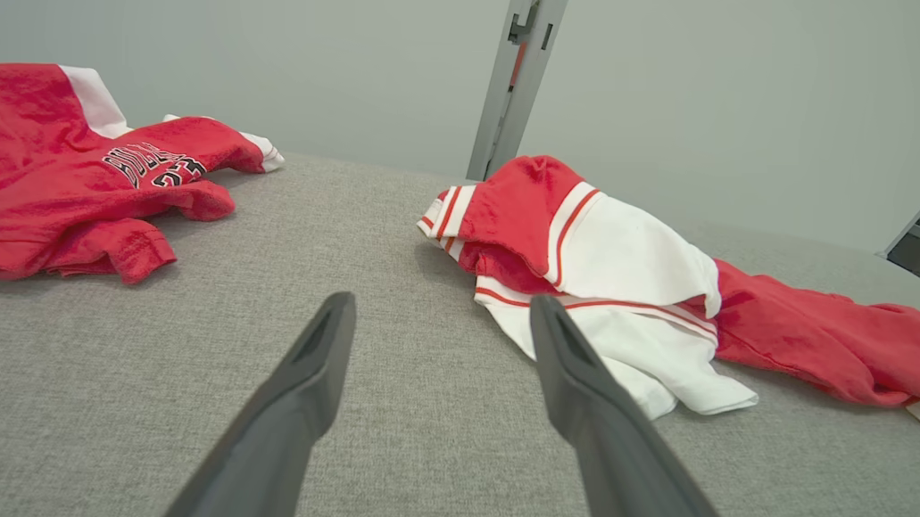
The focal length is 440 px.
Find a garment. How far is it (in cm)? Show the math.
Location: (530, 229)
Edge pixels: (439, 197), (712, 357)
Span in pixels = sqrt((712 - 439)^2 + (357 - 197)^2) = 316 px
Physical span ≈ 18.8 cm
Depth = focal length * physical span / span in pixels = 440 * 18.8 / 316 = 26.2 cm
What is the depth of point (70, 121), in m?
0.310
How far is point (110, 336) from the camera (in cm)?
20.1
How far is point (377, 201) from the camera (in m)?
0.354
